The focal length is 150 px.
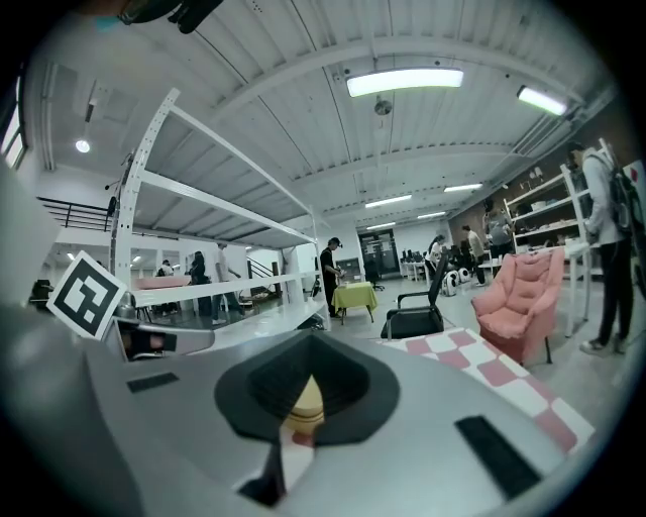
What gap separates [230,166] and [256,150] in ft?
4.357

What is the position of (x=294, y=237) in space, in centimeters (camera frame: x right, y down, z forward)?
(-23.3, -22.1, 164.8)

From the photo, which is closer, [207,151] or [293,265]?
[207,151]

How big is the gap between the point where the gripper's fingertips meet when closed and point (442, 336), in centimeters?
50.0

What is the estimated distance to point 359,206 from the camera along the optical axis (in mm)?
4375

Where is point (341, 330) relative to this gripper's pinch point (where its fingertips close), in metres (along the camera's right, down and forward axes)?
(0.427, 1.116, 2.189)

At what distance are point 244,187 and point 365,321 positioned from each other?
103.58 inches

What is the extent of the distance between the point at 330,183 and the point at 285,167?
1.124 metres

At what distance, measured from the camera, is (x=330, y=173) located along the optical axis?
8.695ft

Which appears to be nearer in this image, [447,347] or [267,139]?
[447,347]

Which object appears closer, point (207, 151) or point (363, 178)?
point (207, 151)

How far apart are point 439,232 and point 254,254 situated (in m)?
6.397

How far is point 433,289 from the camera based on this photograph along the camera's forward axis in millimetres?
1016

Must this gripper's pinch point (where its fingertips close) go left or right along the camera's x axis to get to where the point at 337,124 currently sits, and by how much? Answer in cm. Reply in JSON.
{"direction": "right", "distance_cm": 30.9}

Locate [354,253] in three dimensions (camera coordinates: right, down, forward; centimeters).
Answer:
(127.9, -13.1, 487.2)

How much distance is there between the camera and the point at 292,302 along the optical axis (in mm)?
2206

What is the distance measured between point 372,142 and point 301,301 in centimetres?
279.1

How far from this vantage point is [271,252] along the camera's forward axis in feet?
16.728

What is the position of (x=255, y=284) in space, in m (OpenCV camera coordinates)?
(-0.345, 0.152, 0.843)

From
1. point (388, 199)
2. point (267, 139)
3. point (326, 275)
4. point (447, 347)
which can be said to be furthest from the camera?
point (388, 199)

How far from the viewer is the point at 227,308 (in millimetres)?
3448

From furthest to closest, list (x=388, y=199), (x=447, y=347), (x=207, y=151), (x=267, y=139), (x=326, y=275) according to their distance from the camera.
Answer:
(x=388, y=199)
(x=326, y=275)
(x=267, y=139)
(x=207, y=151)
(x=447, y=347)

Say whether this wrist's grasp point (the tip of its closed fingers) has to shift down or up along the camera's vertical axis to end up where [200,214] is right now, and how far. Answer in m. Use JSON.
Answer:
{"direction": "up", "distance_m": 0.309}

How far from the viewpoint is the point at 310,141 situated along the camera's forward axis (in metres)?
1.962

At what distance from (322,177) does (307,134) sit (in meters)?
0.938

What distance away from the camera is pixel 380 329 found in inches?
80.89

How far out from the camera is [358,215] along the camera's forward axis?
4788 mm
